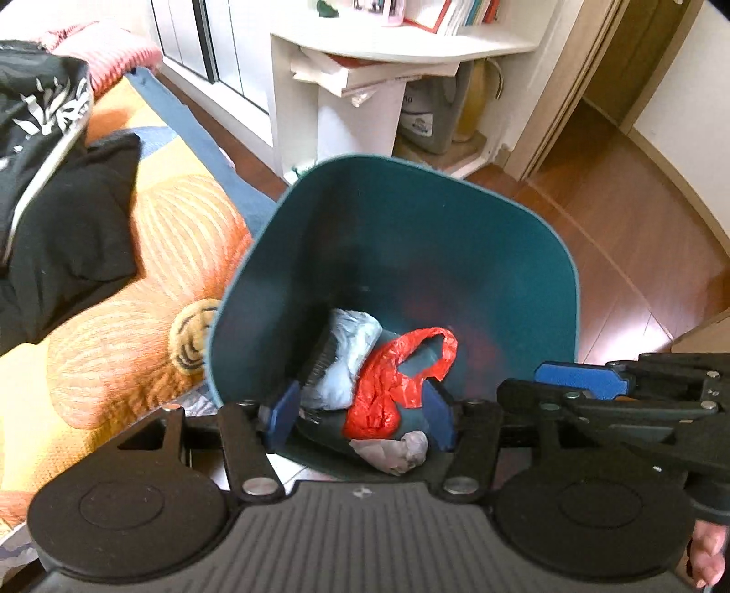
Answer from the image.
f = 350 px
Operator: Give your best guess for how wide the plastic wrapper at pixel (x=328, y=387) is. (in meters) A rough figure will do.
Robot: 0.05 meters.
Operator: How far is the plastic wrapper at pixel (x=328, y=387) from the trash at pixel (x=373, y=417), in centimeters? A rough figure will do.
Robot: 6 centimeters.
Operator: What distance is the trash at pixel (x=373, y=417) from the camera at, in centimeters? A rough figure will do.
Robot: 38 centimeters.
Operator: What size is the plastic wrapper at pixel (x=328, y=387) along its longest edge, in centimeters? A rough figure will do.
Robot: 13 centimeters.
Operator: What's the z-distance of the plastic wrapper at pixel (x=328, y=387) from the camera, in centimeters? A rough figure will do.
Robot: 38 centimeters.
